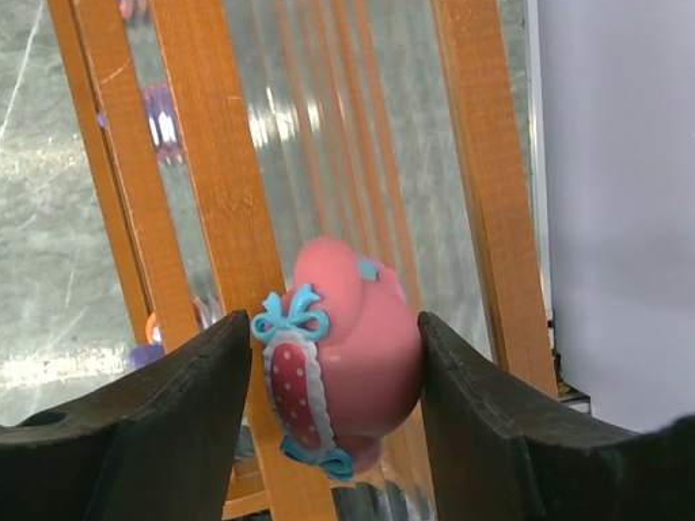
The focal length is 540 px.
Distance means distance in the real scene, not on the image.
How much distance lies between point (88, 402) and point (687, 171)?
428 mm

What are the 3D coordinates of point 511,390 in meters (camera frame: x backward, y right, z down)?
(-0.089, 0.027, 0.022)

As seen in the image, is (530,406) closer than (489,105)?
Yes

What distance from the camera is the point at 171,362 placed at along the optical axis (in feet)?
0.338

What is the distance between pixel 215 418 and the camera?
0.109 meters

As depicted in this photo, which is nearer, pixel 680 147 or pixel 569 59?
pixel 680 147

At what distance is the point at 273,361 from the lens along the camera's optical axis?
4.97 inches

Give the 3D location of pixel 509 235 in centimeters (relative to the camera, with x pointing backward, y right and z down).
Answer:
(-17.3, 5.3, -0.8)

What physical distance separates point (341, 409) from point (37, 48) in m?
0.408

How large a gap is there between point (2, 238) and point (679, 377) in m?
0.540

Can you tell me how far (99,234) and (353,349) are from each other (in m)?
0.357

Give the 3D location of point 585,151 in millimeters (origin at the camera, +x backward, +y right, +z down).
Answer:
(-482, 217, -100)

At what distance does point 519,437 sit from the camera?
0.208 ft

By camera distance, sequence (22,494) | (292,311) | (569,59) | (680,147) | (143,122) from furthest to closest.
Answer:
(569,59) → (680,147) → (143,122) → (292,311) → (22,494)

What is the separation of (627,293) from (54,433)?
48.6 centimetres

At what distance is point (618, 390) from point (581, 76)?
28.8 centimetres

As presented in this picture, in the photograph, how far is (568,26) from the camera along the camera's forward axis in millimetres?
481

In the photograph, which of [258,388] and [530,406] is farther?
[258,388]

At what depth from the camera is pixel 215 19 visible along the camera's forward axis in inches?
5.83

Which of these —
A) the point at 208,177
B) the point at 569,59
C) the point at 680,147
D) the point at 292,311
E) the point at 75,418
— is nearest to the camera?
the point at 75,418

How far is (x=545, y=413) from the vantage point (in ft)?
0.255

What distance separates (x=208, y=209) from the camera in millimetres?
152

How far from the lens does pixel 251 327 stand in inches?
5.27
